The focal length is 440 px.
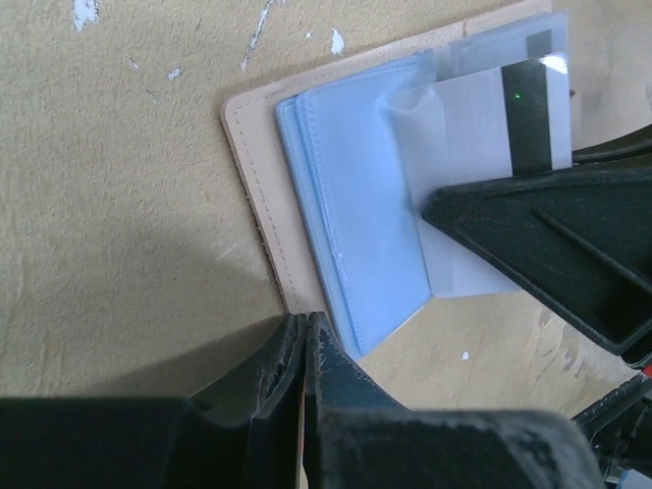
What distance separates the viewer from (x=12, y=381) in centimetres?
10.5

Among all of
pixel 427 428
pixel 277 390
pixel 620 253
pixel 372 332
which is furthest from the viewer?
pixel 372 332

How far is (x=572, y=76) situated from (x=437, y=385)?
6.76 inches

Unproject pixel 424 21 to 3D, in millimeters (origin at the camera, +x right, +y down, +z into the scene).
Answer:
(35, -80, 156)

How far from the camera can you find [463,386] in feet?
0.75

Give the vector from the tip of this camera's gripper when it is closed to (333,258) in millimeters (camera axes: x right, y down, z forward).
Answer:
(9, -22, 3)

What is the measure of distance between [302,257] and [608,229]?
0.10 m

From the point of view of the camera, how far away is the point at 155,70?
108 mm

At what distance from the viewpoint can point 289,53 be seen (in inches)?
5.05

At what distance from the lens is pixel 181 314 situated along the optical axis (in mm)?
127

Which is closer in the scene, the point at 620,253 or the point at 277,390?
the point at 277,390

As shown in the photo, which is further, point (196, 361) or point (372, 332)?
point (372, 332)

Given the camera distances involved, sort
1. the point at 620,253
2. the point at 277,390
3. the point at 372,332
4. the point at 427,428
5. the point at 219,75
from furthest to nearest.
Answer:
the point at 372,332 → the point at 620,253 → the point at 219,75 → the point at 277,390 → the point at 427,428

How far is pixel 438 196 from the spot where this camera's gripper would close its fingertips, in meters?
0.06

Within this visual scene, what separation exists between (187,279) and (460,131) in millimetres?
100

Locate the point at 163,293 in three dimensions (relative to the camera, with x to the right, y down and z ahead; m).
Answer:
(-0.045, 0.014, 0.122)

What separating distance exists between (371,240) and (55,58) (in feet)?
0.35

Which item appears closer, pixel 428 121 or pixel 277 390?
pixel 277 390

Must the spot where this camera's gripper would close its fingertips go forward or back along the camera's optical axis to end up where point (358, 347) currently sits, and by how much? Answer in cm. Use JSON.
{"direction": "forward", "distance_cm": 1.9}

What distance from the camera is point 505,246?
0.15 metres

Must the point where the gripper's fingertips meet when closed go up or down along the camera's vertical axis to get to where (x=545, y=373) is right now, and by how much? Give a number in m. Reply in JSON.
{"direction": "down", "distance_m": 0.060}

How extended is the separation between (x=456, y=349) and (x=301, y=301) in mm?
106

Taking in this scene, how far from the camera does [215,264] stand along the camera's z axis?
0.425ft

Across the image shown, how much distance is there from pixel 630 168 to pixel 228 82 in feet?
0.39

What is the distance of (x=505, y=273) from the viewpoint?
0.506 ft

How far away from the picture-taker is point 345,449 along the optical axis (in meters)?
0.03

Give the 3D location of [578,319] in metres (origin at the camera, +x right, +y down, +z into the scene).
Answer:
(0.086, 0.026, 0.148)
